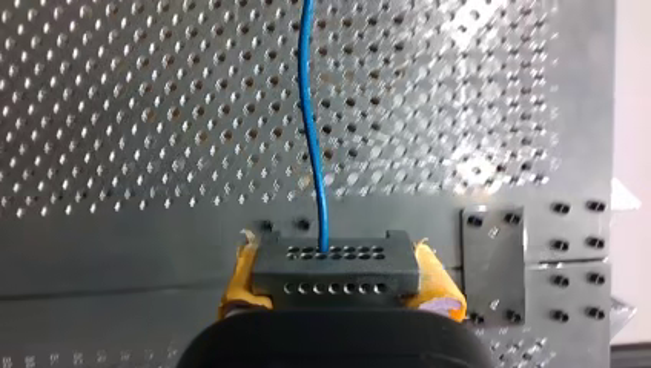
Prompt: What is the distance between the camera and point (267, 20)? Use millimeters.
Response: Maybe 359 mm.

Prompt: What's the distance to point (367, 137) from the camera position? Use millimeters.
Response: Maybe 371 mm.

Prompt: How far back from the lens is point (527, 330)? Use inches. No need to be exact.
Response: It's roughly 15 in from the lens.

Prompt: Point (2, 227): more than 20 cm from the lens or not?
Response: yes

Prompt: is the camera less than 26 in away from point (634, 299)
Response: yes

